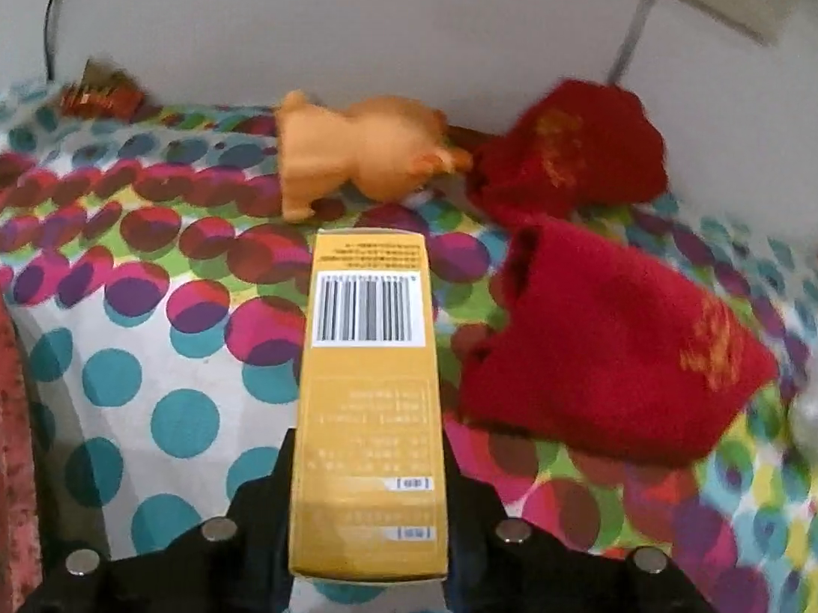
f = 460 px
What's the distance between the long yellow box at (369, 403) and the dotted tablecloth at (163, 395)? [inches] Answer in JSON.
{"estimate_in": 3.6}
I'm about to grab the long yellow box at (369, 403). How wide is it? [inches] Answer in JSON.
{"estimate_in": 1.2}
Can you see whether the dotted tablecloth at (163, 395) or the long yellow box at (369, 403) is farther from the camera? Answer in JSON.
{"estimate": "dotted tablecloth"}
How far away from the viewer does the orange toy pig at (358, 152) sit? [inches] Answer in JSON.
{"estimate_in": 6.8}
